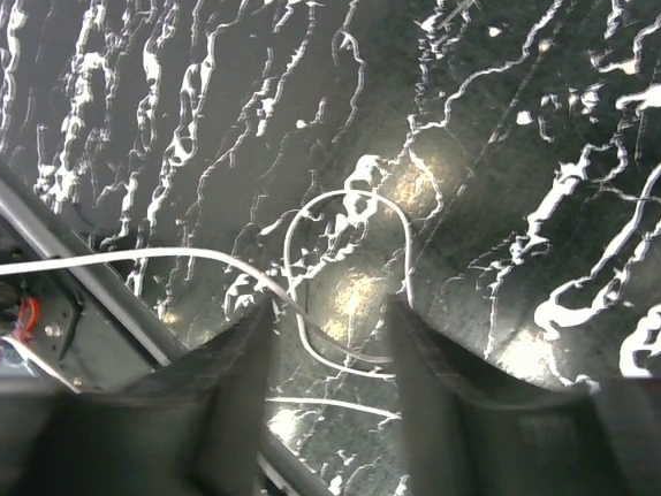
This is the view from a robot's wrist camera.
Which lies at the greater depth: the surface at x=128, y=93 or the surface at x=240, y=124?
surface at x=128, y=93
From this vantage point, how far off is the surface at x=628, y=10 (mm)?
202
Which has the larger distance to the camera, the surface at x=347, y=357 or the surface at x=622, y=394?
surface at x=347, y=357
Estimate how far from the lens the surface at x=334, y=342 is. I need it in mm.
286
